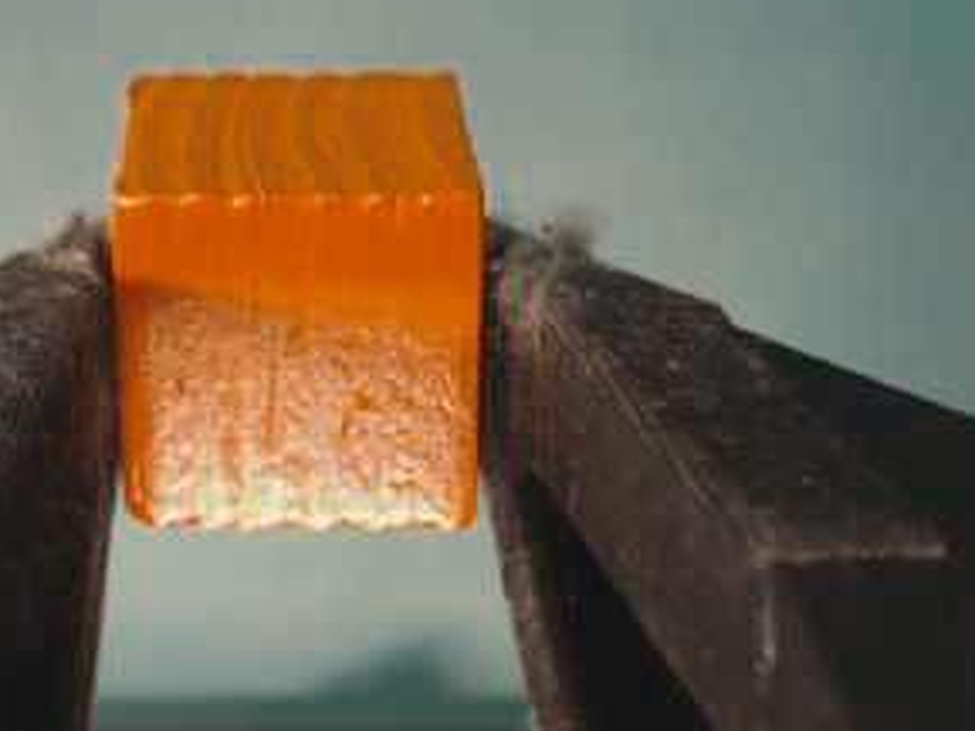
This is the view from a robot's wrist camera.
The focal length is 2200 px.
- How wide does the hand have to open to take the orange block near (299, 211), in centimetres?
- 2.3 cm.
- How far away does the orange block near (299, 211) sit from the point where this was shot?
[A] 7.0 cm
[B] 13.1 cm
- B
